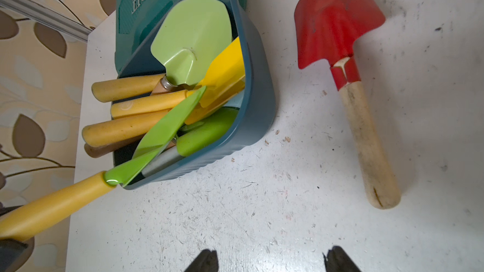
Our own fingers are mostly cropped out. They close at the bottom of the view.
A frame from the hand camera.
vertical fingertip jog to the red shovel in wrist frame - 11.3cm up.
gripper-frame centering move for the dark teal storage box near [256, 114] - 1.1cm to the left, then 4.5cm up.
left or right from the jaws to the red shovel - Right.
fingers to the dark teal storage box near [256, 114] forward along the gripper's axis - 9.6cm.
